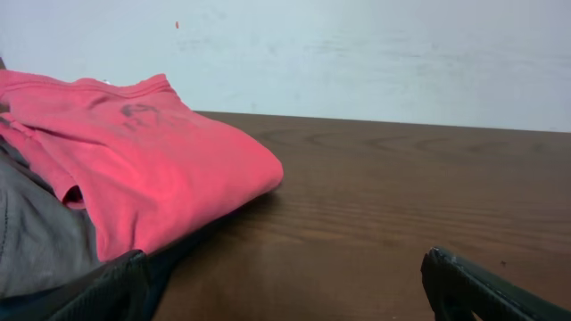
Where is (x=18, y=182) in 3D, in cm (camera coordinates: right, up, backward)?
(-16.4, -1.3, -17.4)

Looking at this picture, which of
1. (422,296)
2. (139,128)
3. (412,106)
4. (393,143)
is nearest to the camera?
(139,128)

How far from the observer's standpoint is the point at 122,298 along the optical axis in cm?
8.0

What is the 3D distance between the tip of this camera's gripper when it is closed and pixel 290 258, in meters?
0.216

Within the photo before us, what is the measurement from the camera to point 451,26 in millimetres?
523

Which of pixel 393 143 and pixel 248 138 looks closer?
pixel 248 138

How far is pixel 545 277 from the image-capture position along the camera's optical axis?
0.978 ft

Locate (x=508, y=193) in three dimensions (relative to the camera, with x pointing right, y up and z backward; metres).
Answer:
(0.326, -0.048, -0.422)

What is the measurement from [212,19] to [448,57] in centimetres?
44.9

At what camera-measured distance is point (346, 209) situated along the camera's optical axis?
0.371 m

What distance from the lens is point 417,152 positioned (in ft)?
1.682

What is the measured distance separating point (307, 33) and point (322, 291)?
17.47 inches

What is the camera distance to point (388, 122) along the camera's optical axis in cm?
61.9

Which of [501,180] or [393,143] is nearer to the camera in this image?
[501,180]

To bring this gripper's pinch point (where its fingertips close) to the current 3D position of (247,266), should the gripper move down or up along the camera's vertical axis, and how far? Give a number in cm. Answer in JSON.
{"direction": "down", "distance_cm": 7.1}

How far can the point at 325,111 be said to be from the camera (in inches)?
24.07

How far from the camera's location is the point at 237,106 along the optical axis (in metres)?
0.608

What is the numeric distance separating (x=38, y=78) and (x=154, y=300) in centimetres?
23.8

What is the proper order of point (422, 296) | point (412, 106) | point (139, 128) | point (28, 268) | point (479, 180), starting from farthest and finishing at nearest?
point (412, 106) > point (479, 180) > point (422, 296) > point (139, 128) > point (28, 268)

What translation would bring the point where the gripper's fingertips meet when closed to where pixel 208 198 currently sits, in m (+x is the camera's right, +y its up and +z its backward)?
(-0.060, 0.005, -0.128)

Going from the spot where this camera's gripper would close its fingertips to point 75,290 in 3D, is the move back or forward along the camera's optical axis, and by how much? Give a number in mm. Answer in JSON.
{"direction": "back", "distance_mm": 30}

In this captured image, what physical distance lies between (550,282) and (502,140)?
367mm

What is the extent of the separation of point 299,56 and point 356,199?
309 mm

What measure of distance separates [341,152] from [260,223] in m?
0.217

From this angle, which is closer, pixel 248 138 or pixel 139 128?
pixel 139 128

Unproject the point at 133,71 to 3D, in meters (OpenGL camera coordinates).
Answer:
(-0.308, 0.179, -0.575)

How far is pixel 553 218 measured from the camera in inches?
14.90
